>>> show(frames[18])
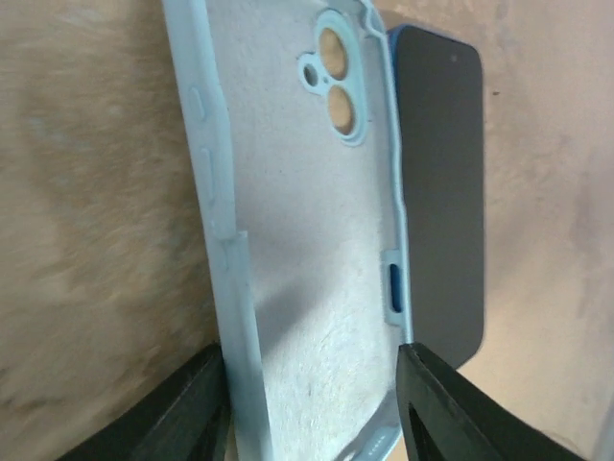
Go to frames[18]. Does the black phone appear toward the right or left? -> right
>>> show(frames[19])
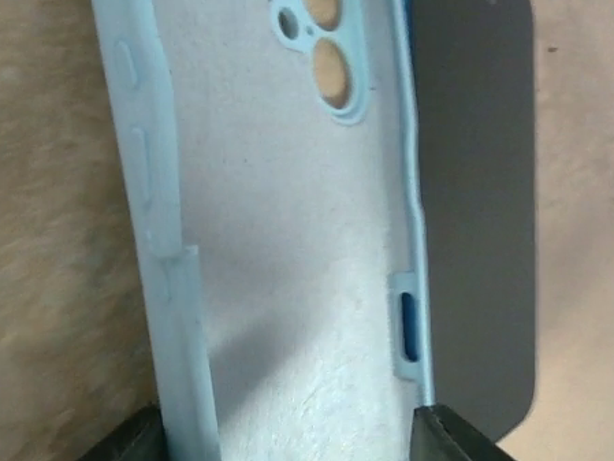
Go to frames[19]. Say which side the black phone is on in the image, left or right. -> right
